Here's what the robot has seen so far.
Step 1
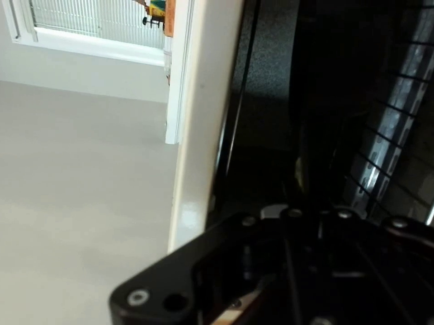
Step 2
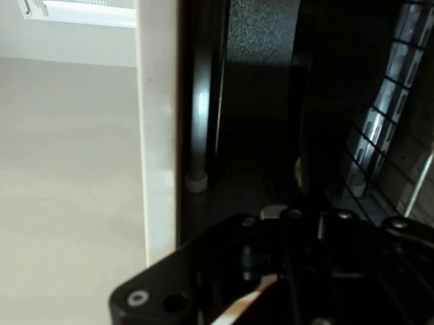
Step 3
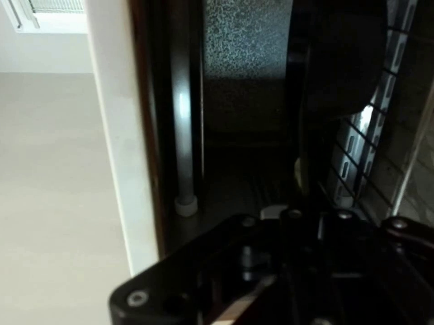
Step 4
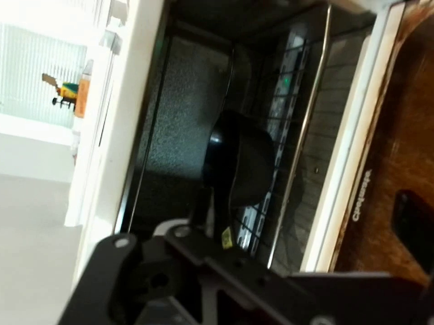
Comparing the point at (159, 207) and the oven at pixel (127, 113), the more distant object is the point at (159, 207).
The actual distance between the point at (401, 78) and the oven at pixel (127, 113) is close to 0.20 m.
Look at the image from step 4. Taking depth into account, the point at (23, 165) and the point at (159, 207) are 2.03 m apart.
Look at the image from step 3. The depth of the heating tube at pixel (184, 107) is 0.24 m.
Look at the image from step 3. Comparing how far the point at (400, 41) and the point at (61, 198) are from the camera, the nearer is the point at (400, 41).
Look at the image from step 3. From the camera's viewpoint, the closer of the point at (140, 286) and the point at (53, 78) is the point at (140, 286).
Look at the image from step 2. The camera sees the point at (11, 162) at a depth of 1.81 m.
